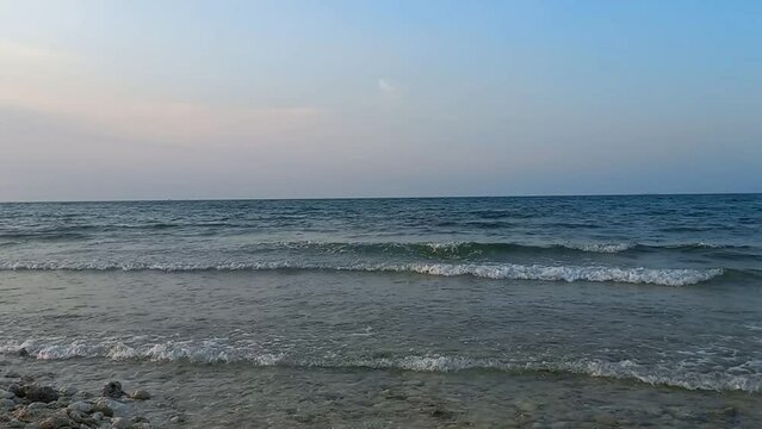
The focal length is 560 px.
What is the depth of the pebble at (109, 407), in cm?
649.2
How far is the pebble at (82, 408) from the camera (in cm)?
632.4
